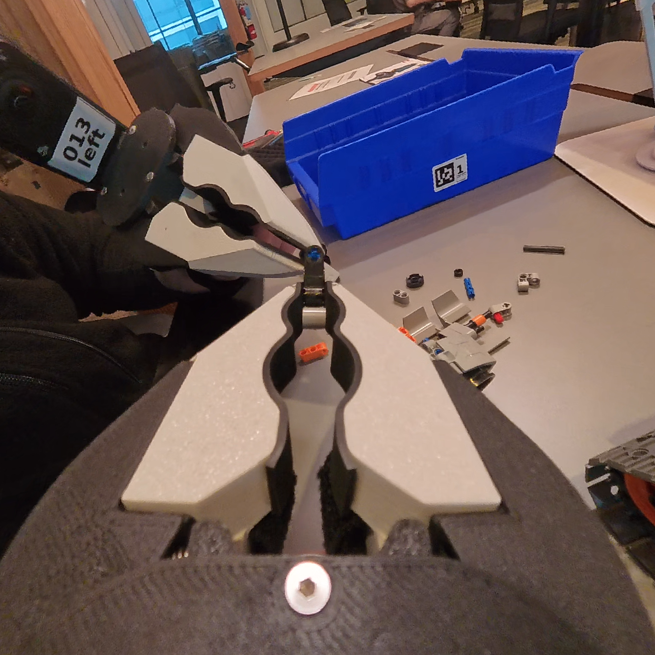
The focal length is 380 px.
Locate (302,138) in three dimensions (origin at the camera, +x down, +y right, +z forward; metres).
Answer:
(-0.276, -0.038, 0.553)

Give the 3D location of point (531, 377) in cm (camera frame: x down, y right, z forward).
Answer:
(3.1, 12.9, 25.1)

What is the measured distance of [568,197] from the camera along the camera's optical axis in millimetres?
387

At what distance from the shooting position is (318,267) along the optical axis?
0.144 meters

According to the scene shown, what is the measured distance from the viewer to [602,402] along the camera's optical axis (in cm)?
22.7

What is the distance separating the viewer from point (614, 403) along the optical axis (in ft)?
0.738

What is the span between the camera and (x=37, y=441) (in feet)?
0.782

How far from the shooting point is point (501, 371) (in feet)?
0.853

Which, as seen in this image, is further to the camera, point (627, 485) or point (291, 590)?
point (627, 485)

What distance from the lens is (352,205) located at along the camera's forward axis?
1.382 feet

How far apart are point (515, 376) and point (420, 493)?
0.708 feet

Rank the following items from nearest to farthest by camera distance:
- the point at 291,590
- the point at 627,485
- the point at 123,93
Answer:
the point at 291,590 → the point at 627,485 → the point at 123,93

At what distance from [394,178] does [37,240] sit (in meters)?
0.363

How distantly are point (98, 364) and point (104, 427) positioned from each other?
0.051 m

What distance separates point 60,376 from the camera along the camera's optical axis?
0.270 metres

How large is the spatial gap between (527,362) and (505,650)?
24.2cm

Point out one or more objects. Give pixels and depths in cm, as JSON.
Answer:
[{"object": "desk", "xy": [589, 311], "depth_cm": 27.8}, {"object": "blue bin", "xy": [425, 143], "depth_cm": 39.5}, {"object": "small orange brick", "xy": [312, 352], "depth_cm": 31.2}]
